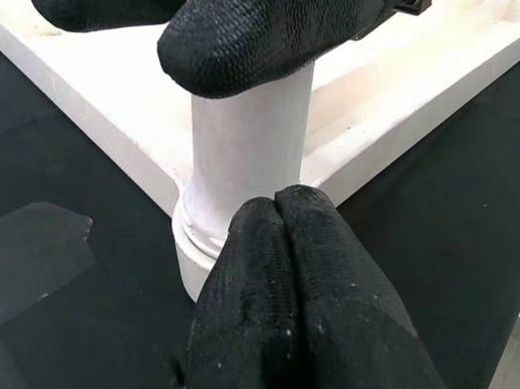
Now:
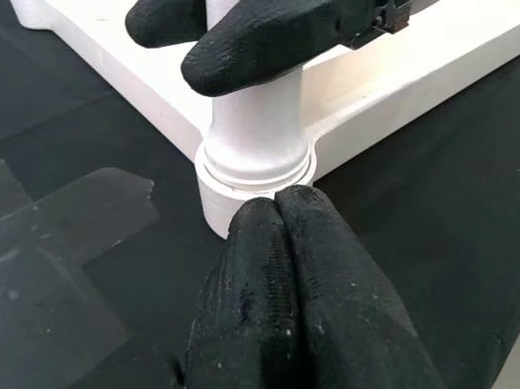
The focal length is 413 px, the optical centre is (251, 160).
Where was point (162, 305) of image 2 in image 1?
[91, 377]
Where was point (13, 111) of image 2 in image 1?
out of view
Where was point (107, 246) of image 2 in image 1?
[31, 301]
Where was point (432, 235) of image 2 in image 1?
[399, 282]
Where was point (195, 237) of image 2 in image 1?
[135, 288]
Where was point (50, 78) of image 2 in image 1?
out of view
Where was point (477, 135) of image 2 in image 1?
[446, 165]
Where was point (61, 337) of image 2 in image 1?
out of view
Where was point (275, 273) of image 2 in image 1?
on the gripper
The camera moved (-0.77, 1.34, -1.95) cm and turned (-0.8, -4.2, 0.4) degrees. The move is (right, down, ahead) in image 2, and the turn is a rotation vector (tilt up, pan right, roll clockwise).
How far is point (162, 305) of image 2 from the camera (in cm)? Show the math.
In image 1: (91, 377)
Lens distortion: small
Corrected for the turn = (91, 377) rotated by (0.8, 4.2, -0.4) degrees = (127, 365)
Parallax in y = 365 − 305 = 60 px
Pixels from centre = 365 − 160 = 205 px
Depth = (focal length × move down − pixels from centre × move ahead) / parallax = (413 × 1.34 − 205 × (-1.95)) / 60 = (553.42 − (-399.75)) / 60 = 953.17 / 60 = 15.9 cm
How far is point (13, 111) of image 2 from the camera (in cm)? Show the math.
In image 1: out of view, so can't triangulate
Depth ≈ 25.8 cm
